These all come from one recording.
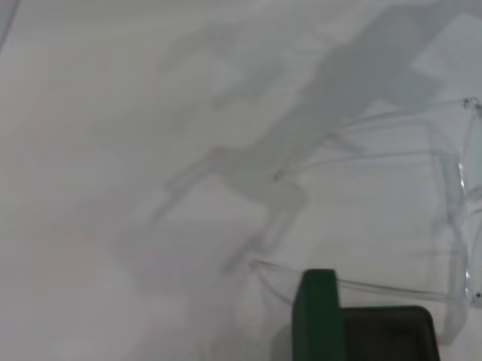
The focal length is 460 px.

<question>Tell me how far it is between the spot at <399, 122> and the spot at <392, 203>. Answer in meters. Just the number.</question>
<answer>0.073</answer>
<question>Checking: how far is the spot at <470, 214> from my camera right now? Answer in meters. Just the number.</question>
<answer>0.316</answer>
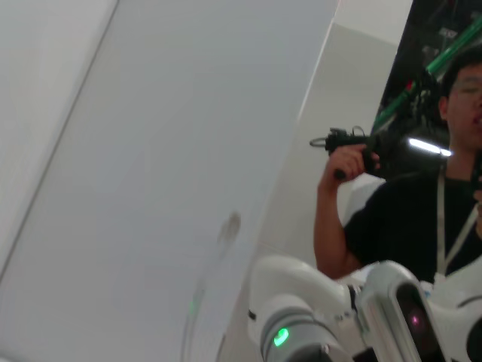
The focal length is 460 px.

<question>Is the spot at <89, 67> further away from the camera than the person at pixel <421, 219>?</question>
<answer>no</answer>
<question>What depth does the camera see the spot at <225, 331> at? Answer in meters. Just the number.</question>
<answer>0.734</answer>
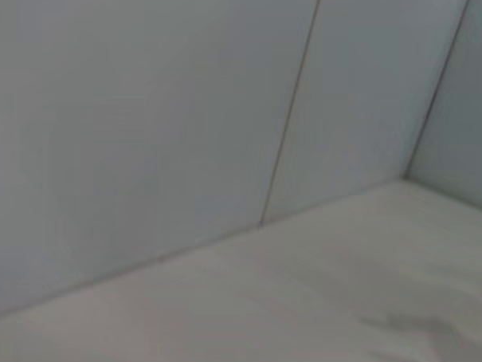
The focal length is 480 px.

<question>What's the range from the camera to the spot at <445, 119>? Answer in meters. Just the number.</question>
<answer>0.699</answer>
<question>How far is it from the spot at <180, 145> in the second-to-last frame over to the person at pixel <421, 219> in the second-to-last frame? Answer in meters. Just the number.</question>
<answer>0.543</answer>
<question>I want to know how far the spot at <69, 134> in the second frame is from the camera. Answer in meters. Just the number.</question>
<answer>0.769</answer>
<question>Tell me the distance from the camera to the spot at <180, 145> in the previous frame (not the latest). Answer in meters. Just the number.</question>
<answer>0.773</answer>
